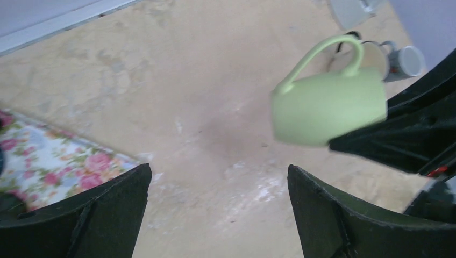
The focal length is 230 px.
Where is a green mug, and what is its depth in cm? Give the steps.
Pixel: (327, 104)
Edge pixels: (272, 116), (377, 69)
Size in pixels = √((377 - 272)² + (116 - 69)²) = 115 px
True size ≈ 10.6 cm
Depth = focal length · true size / size in pixels = 230 · 10.6 / 115 = 21.2 cm
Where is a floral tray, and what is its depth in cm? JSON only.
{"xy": [57, 165], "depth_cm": 35.2}
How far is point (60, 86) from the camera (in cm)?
36.7
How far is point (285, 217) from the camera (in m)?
0.466
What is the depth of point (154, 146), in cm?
40.2
